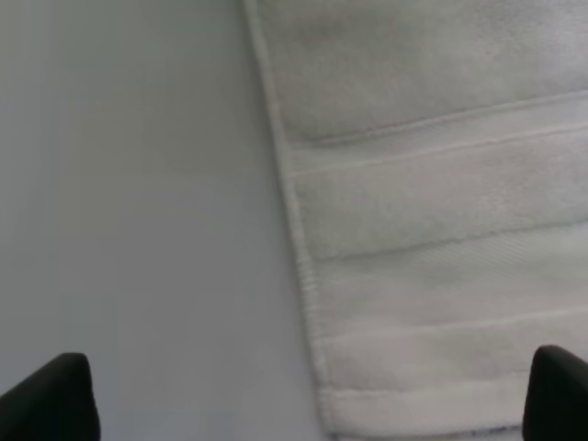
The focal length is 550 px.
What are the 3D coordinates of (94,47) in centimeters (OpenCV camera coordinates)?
(-6.4, -5.8, 18.2)

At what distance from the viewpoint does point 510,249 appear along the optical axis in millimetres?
181

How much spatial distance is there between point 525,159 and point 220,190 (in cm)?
9.9

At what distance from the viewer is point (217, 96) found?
181 mm

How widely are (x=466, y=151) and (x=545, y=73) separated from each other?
32 mm

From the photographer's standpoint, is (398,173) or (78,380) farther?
(398,173)

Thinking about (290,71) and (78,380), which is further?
(290,71)

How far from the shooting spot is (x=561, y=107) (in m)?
0.173

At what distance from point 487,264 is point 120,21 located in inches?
5.61

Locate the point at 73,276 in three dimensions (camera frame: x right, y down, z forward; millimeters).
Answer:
(-77, 18, 195)

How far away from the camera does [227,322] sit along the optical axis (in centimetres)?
19.4

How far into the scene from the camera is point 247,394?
0.649ft

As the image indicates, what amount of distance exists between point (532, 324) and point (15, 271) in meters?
0.178

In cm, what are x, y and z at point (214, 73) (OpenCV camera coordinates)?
(-2.5, -4.9, 18.0)

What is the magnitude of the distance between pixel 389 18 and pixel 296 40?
29 mm

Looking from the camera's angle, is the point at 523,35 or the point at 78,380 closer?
the point at 78,380

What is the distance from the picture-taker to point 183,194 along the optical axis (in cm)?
18.8

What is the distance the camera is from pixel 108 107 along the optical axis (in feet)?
0.605

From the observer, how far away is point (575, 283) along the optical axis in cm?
18.1

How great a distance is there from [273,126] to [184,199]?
3.9cm

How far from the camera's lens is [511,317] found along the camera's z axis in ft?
0.606
